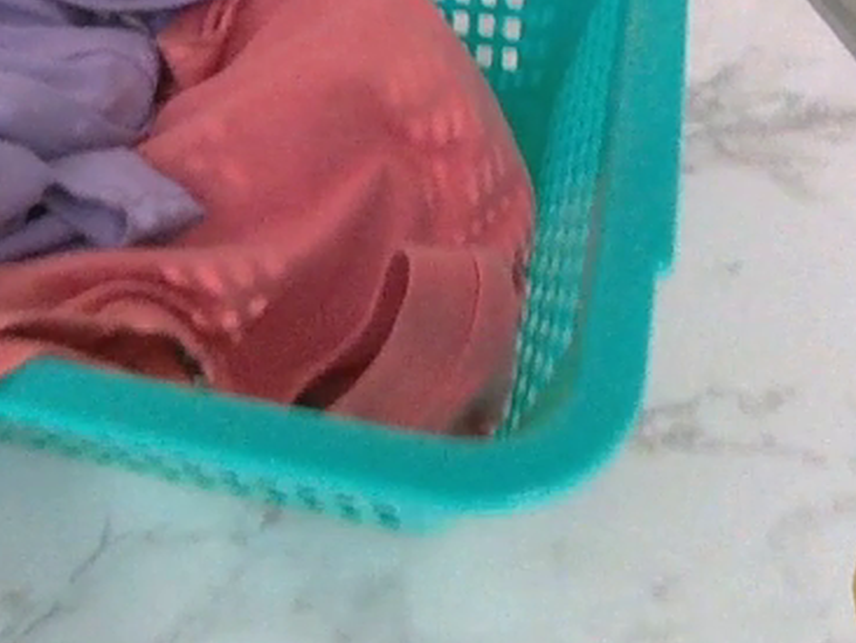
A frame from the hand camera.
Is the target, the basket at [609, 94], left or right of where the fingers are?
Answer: I'm going with right.
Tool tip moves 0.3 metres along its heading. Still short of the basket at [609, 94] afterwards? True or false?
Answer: false
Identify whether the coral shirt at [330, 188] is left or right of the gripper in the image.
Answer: My answer: left.
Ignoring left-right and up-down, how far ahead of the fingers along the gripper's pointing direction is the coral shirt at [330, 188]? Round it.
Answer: Estimated 19 centimetres.
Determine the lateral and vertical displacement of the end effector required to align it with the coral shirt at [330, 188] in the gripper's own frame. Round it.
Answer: You'd move 2 centimetres to the left and 4 centimetres down.
